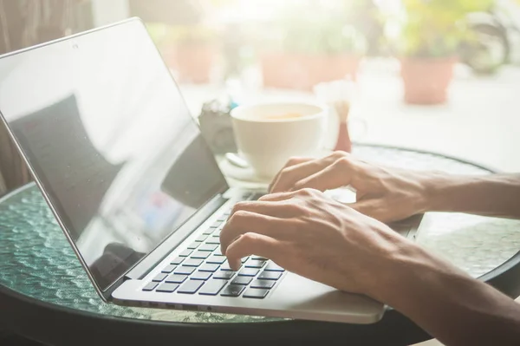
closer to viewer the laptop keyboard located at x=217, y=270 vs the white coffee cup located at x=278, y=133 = the laptop keyboard
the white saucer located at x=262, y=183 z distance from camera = 111 centimeters
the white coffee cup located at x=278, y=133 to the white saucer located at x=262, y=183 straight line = 6 centimeters
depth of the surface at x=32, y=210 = 108 centimeters
